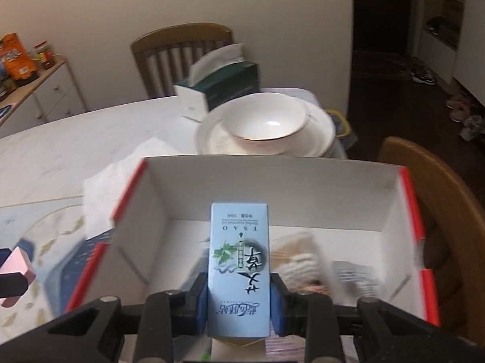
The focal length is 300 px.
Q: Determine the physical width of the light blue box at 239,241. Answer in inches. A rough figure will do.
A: Close to 1 in.
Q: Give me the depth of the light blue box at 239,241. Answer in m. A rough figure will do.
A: The camera is 0.14 m from the light blue box at 239,241.
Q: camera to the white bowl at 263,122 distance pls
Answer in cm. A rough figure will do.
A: Estimated at 41 cm.
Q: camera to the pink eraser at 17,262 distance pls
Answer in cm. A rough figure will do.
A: It's about 19 cm away.
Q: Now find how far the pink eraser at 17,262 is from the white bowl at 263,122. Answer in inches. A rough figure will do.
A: Estimated: 14 in.
